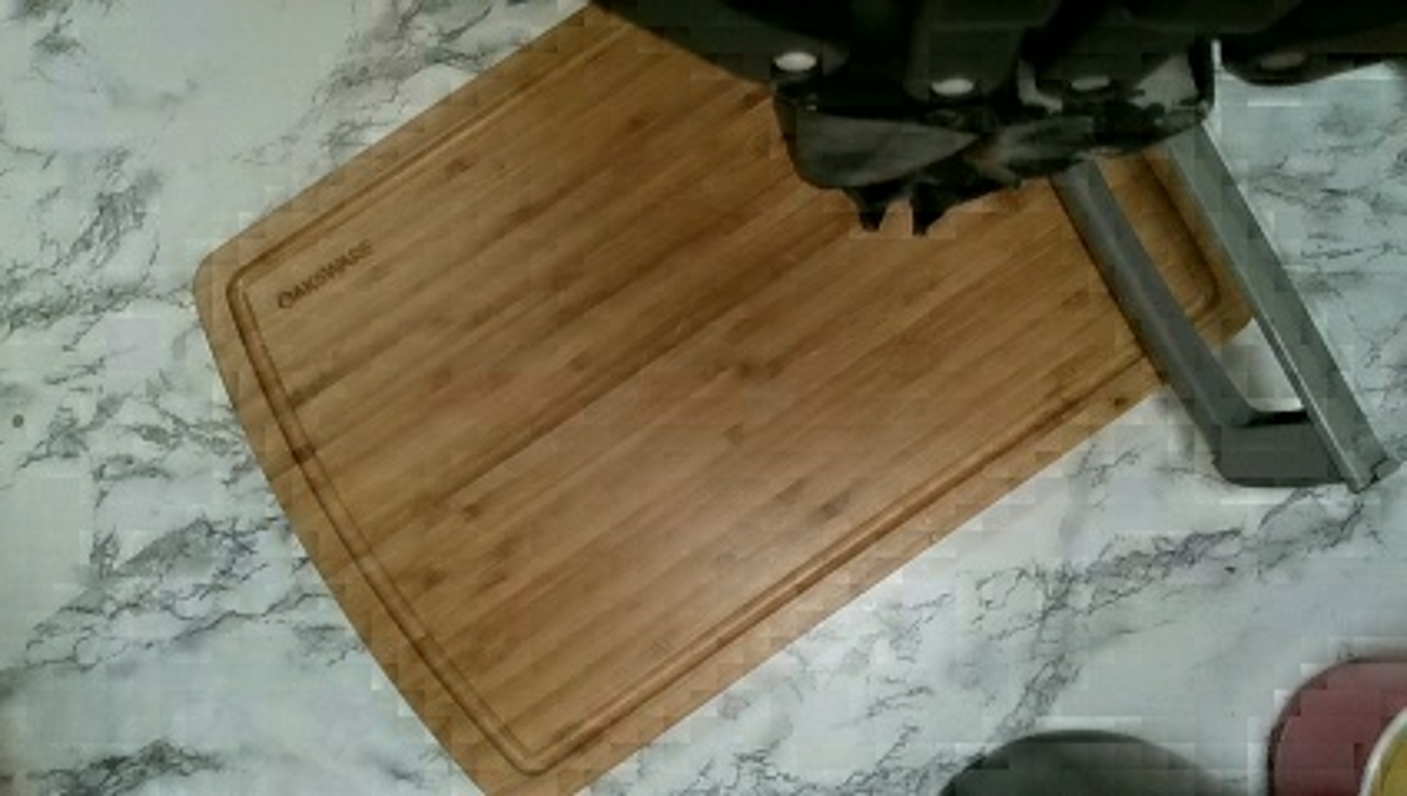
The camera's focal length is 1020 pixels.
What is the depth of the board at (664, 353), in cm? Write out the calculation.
True size ≈ 28.9 cm
Edge pixels: (475, 80), (837, 603)
Size in the image = √((837 − 475)² + (603 − 80)²) = 636 px
Distance = focal length × true size / size in the image = 1020 × 28.9 / 636 = 46.3 cm
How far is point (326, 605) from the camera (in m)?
0.455
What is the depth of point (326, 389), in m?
0.463
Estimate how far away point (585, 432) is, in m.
0.457
